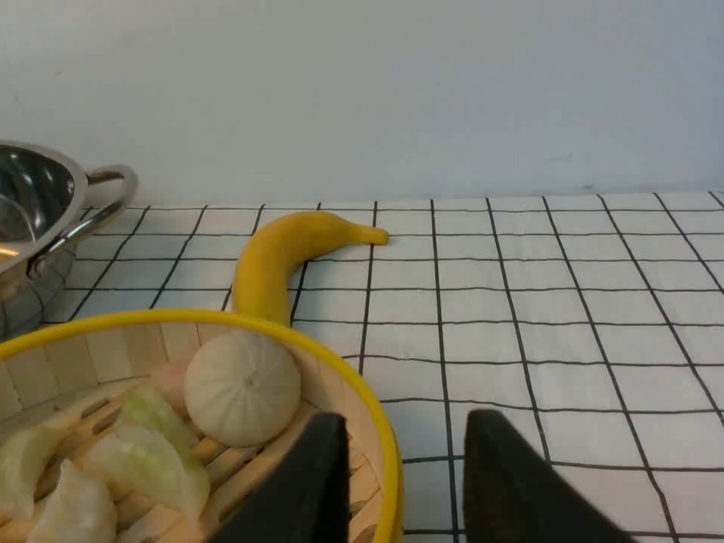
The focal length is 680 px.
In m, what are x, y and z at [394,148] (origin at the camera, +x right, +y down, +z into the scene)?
(0.027, -0.103, 0.571)

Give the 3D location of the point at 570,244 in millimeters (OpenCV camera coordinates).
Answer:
(158, -20, 513)

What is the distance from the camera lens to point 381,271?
48.6cm

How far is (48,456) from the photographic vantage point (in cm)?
31.0

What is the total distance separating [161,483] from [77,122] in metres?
0.38

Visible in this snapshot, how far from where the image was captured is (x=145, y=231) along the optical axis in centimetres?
55.3

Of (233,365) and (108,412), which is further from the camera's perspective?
(108,412)

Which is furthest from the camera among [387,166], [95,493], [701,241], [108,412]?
[387,166]

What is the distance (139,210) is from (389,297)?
0.25 m

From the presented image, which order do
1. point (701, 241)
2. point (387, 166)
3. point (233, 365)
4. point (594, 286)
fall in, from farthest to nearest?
point (387, 166), point (701, 241), point (594, 286), point (233, 365)

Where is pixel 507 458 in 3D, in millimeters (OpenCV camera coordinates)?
(20, 26, 95)

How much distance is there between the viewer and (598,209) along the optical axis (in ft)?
1.85

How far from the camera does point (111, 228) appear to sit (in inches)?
22.06

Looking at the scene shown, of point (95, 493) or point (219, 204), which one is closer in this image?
point (95, 493)

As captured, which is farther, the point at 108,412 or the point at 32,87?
the point at 32,87

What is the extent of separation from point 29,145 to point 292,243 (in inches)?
8.22

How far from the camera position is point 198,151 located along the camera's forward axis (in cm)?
57.4

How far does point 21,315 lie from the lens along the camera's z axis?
15.76 inches

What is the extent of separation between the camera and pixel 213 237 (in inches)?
21.26

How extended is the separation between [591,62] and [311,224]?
253 millimetres

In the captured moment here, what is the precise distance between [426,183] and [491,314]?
18.6 cm

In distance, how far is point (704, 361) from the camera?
0.39 m

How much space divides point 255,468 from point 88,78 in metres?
0.38
